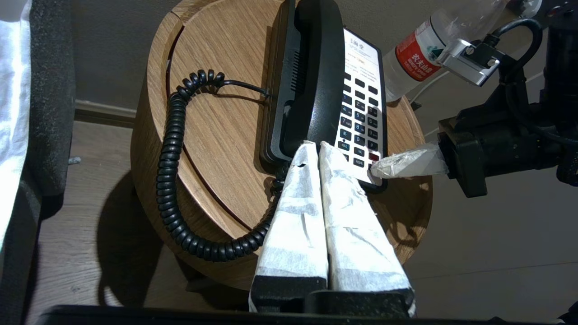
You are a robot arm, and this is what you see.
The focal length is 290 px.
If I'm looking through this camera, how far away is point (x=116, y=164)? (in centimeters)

about 78.0 centimeters

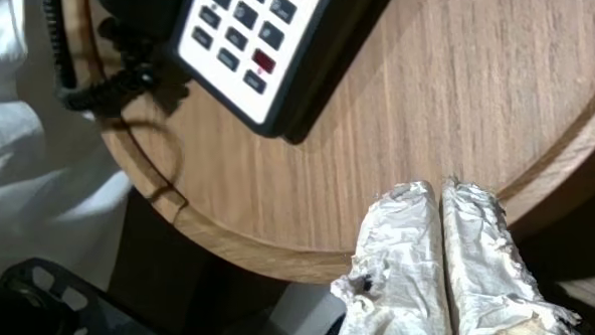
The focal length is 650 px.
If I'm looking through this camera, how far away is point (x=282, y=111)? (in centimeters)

about 35.6 centimeters

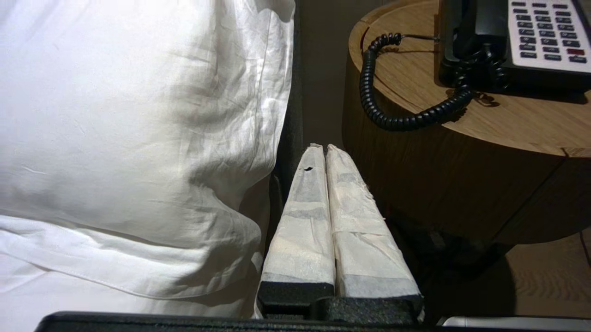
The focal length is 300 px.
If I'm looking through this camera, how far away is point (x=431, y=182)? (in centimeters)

about 34.4 centimeters

